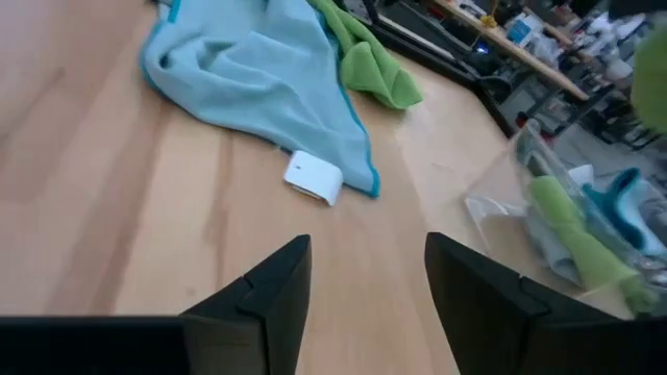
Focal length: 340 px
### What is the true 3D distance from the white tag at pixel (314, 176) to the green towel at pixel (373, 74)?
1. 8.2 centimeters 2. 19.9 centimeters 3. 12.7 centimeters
2

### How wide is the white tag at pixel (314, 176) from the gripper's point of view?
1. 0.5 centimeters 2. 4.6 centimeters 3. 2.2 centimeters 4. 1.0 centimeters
2

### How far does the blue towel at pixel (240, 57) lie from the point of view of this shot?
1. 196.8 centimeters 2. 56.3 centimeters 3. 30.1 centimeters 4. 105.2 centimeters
3

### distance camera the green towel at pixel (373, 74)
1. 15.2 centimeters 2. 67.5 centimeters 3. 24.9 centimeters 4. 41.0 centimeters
4

